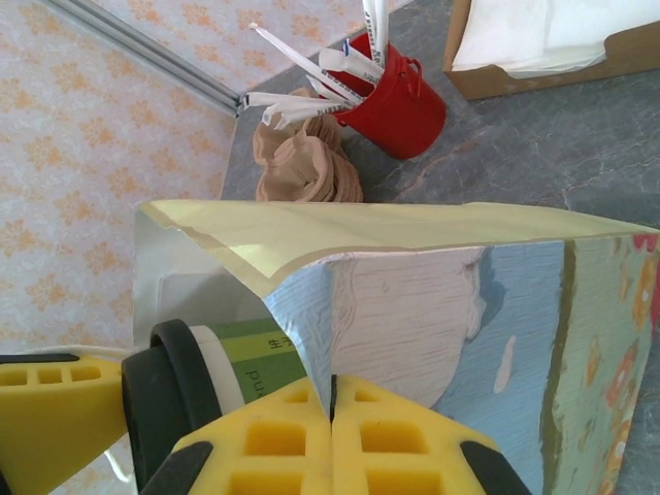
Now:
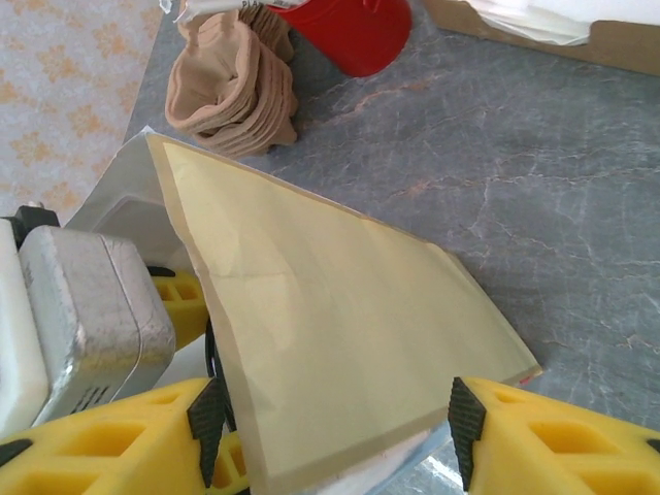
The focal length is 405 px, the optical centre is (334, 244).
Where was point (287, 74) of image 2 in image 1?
[353, 169]
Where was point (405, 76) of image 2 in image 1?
[454, 142]
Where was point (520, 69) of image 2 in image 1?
[553, 103]
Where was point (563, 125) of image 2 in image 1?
[612, 126]
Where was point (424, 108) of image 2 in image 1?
[480, 159]
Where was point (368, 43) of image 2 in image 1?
[417, 124]
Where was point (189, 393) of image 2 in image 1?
on the gripper
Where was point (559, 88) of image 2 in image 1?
[594, 103]
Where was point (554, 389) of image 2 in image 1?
out of view
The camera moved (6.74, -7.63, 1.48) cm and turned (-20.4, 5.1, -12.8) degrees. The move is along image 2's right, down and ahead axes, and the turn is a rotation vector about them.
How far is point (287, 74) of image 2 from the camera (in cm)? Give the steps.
Same point in image 1: (353, 169)
Lens distortion: small
Corrected for the turn = (353, 169) rotated by (20.4, -5.1, 12.8) degrees = (353, 6)
Disparity in y = 6 − 74 = -68 px
Pixels from centre = 6 − 244 = -238 px
Depth = (focal length × move down − pixels from centre × move ahead) ÷ disparity = (405 × (-7.63) − (-238) × 1.48) ÷ (-68) = (-3090.15 − (-352.24)) ÷ (-68) = -2737.91 ÷ (-68) = 40.3 cm
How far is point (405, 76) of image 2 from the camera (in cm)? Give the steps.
Same point in image 1: (454, 142)
Lens distortion: small
Corrected for the turn = (454, 142) rotated by (20.4, -5.1, 12.8) degrees = (471, 4)
Disparity in y = 4 − 76 = -72 px
Pixels from centre = 4 − 244 = -240 px
Depth = (focal length × move down − pixels from centre × move ahead) ÷ disparity = (405 × (-7.63) − (-240) × 1.48) ÷ (-72) = (-3090.15 − (-355.2)) ÷ (-72) = -2734.95 ÷ (-72) = 38.0 cm
